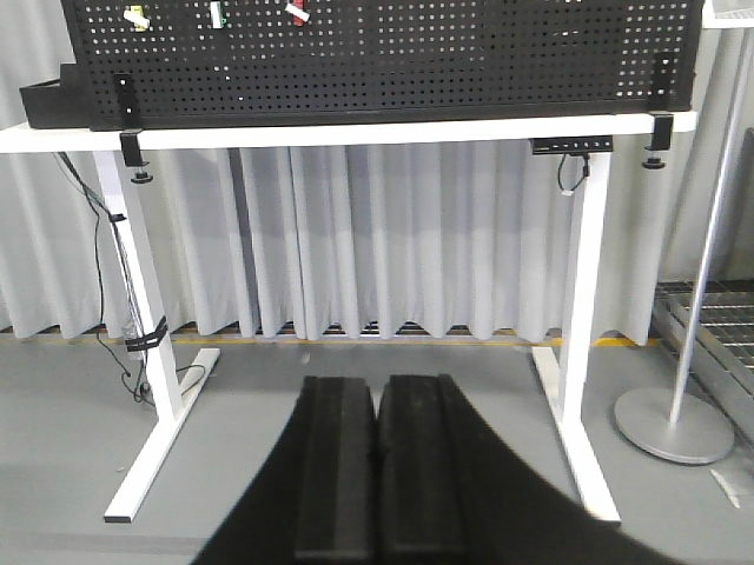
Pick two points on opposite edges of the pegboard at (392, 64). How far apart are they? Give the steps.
Physical span ≈ 98.7 cm
Edge pixels: (80, 64), (693, 64)
Span in the image = 693 - 80 = 613 px
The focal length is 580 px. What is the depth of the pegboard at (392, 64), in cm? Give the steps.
Depth = focal length * physical span / span in the image = 580 * 98.7 / 613 = 93.4 cm
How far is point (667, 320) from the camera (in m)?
1.832
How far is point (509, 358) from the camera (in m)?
1.859
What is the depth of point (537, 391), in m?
1.703
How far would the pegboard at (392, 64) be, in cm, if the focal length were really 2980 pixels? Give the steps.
Depth = focal length * physical span / span in the image = 2980 * 98.7 / 613 = 479.8 cm
